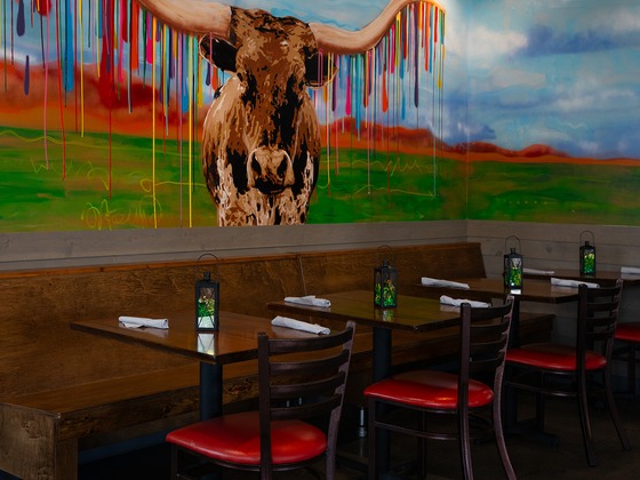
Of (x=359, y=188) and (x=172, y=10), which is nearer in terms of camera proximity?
(x=172, y=10)

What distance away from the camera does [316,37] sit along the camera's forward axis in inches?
219

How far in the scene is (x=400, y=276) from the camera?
19.2 feet

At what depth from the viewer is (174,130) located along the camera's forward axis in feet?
15.5

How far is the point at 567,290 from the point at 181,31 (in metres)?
2.58

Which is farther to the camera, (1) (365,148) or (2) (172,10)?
(1) (365,148)

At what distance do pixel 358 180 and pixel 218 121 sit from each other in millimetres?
1342

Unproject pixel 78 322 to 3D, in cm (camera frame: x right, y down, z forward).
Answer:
(-101, 34, 353)

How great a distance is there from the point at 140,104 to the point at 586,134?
3.36 m

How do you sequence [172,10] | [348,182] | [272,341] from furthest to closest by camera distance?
[348,182]
[172,10]
[272,341]

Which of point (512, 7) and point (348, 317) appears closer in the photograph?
point (348, 317)

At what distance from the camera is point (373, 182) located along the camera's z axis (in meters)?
6.10

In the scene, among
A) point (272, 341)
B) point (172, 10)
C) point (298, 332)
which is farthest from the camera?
point (172, 10)

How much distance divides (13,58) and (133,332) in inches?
60.9

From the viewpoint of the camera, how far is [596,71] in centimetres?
621

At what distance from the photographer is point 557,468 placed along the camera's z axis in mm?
4443

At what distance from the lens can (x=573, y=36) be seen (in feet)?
20.7

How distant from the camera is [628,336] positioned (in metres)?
5.46

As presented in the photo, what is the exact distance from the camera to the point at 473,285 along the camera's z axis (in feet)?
16.5

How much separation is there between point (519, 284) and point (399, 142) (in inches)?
71.2

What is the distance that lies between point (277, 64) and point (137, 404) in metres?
2.47

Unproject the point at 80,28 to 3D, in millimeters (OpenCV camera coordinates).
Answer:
(-1194, -1058, 4241)

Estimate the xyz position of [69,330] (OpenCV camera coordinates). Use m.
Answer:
(-1.16, 0.42, 3.94)
